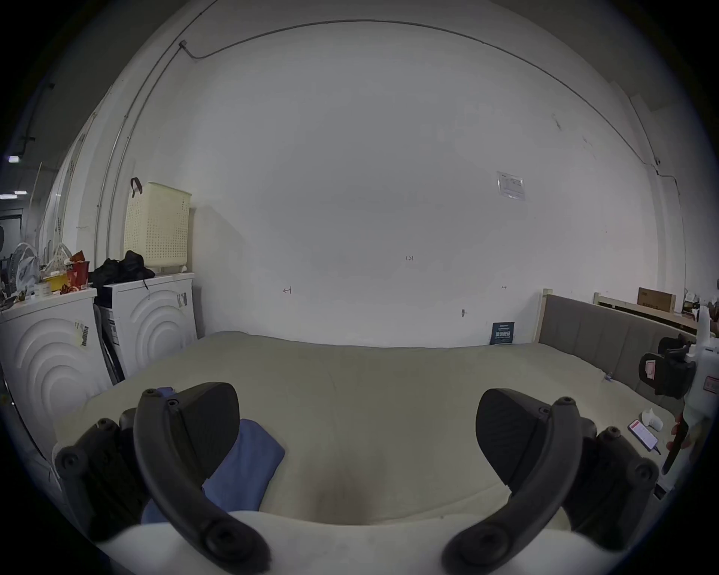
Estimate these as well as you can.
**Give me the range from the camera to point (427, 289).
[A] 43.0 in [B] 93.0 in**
[A] 43.0 in

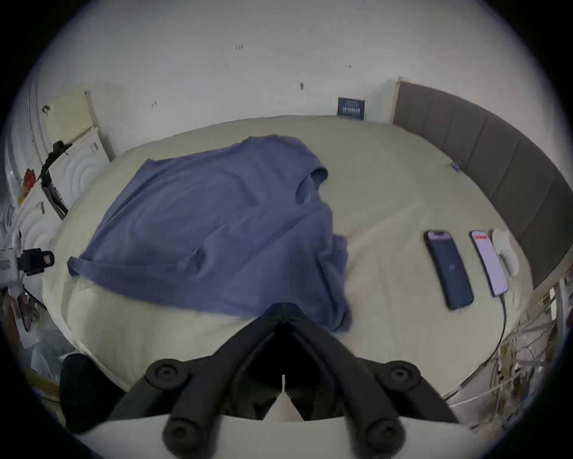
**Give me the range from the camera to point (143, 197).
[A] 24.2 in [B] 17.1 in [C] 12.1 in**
[C] 12.1 in

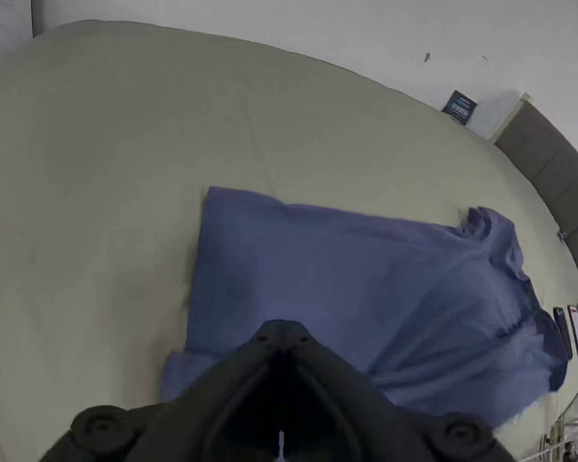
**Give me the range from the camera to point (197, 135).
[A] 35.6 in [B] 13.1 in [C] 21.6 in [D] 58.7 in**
[B] 13.1 in

